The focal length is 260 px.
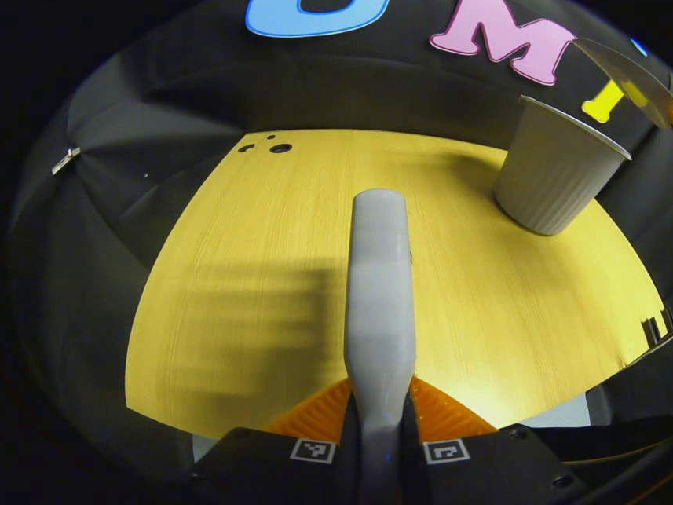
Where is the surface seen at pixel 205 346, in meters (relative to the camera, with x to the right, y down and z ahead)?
(-0.160, 0.120, 0.249)

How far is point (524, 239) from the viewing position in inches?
13.62

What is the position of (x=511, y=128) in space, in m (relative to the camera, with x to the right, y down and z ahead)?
(0.465, -0.412, 0.496)

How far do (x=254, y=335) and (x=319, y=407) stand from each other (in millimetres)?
179

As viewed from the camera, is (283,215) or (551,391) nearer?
(551,391)

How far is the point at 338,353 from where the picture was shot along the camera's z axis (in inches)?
9.52

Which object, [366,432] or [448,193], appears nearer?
[366,432]

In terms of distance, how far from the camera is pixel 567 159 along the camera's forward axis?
9.00 inches

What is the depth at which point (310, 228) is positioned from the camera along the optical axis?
36.5cm

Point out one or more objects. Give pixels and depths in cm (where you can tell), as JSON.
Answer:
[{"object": "grey dustpan", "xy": [622, 71]}, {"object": "yellow tabletop", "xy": [257, 307], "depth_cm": 28.2}, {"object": "grey broom handle", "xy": [379, 291], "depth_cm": 11.9}, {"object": "white ribbed garbage bin", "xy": [555, 173], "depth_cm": 26.4}]

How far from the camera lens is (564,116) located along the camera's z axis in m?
0.189

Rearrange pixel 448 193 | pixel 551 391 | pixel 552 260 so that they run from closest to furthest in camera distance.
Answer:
pixel 551 391
pixel 552 260
pixel 448 193

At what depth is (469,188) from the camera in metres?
0.443

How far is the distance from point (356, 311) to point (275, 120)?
0.668m

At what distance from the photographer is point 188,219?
0.398 m

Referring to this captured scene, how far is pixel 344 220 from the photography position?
37.6 cm

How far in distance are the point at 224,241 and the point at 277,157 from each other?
0.282 m

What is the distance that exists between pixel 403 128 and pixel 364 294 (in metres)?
0.646
